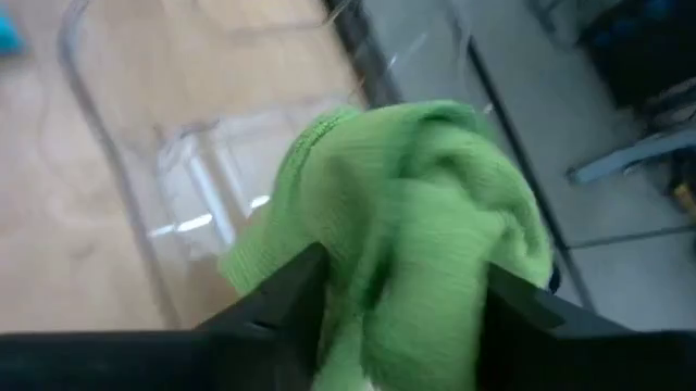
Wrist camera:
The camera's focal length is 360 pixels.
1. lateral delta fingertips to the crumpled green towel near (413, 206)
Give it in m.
My estimate is 0.004 meters to the right.
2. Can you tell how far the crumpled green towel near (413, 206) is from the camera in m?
Roughly 0.080 meters from the viewpoint.
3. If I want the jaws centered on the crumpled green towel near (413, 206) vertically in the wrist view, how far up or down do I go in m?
You need 0.026 meters up.
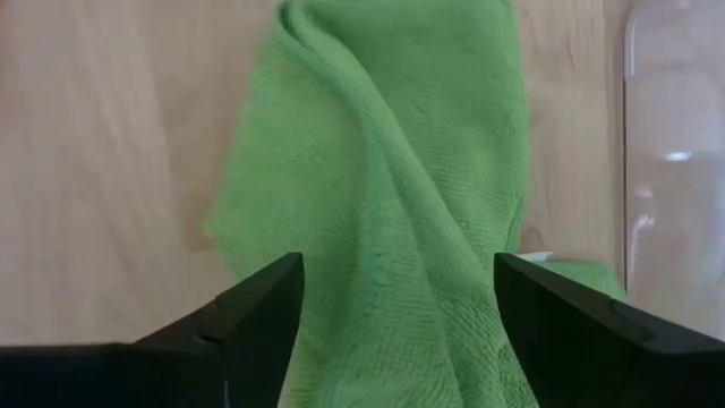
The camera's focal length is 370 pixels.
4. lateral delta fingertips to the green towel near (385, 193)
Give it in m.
My estimate is 0.003 meters to the left.
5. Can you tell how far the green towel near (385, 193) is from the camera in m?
Roughly 0.146 meters from the viewpoint.
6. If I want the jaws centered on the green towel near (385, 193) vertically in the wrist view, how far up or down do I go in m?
You need 0.009 meters up.
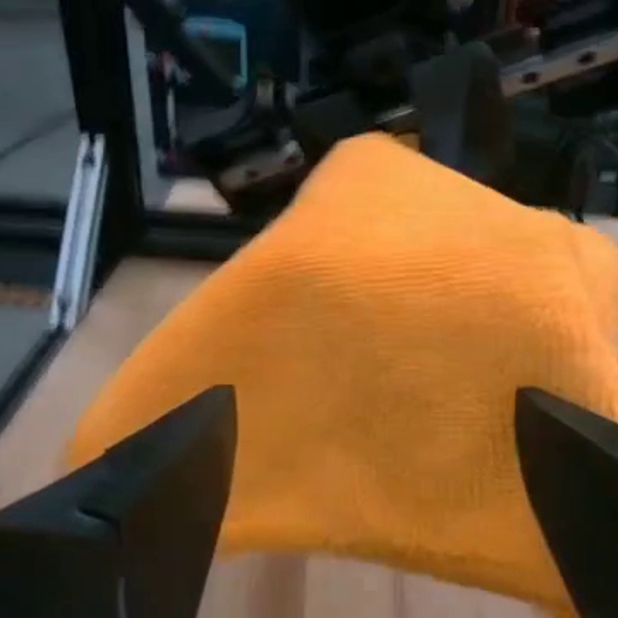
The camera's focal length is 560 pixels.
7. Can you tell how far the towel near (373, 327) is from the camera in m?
Roughly 0.120 meters from the viewpoint.
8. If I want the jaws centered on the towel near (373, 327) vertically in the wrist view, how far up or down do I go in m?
You need 0.011 meters up.
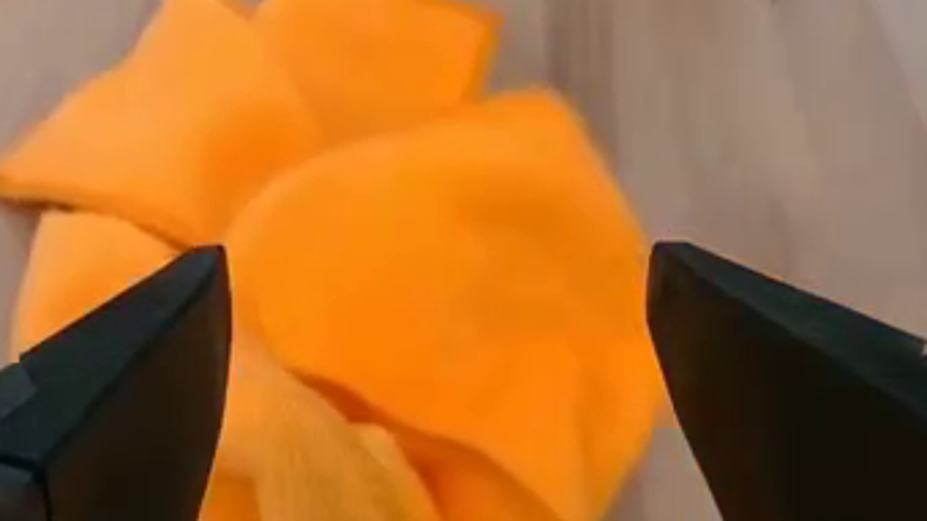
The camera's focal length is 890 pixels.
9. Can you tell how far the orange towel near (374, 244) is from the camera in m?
Roughly 0.191 meters from the viewpoint.
